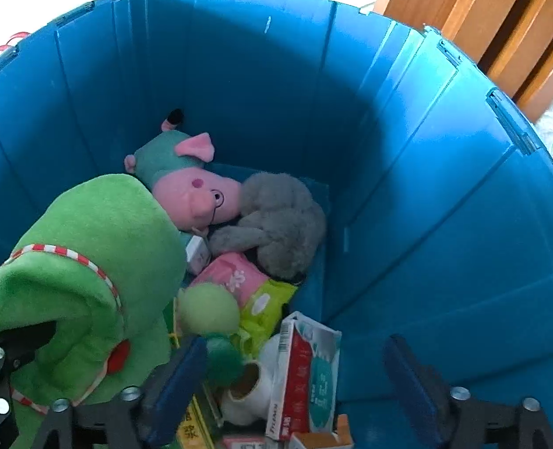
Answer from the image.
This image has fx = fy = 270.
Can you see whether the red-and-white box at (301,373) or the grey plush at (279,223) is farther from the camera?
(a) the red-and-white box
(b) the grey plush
b
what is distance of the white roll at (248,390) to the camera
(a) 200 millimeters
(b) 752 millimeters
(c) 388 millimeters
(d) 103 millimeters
a
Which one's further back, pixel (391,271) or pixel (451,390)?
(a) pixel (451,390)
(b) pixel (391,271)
b
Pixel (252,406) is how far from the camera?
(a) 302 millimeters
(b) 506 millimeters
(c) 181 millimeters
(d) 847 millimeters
c
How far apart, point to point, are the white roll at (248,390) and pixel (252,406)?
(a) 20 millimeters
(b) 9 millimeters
a
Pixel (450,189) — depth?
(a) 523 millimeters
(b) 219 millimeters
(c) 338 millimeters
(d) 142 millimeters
d
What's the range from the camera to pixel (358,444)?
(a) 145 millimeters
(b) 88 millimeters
a
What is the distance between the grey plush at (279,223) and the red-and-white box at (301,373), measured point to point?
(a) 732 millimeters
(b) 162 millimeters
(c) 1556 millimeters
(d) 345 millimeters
b
